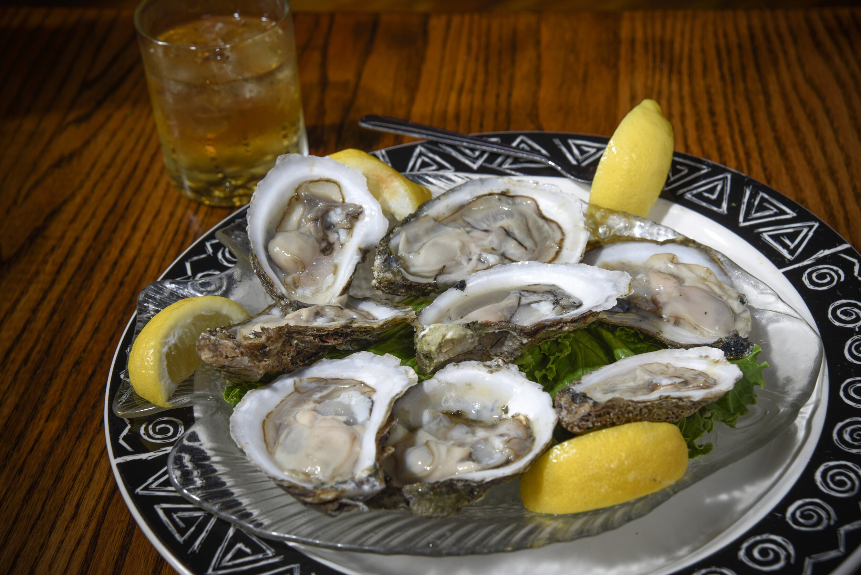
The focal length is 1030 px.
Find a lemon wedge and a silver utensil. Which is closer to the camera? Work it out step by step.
Lemon wedge: at (604, 468), depth ≈ 37.0 cm
Silver utensil: at (467, 142), depth ≈ 57.4 cm
Depths: 37.0 < 57.4
Closer to the camera: lemon wedge
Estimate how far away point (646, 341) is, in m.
0.439
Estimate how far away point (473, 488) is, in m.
0.377
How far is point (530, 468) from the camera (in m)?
0.384
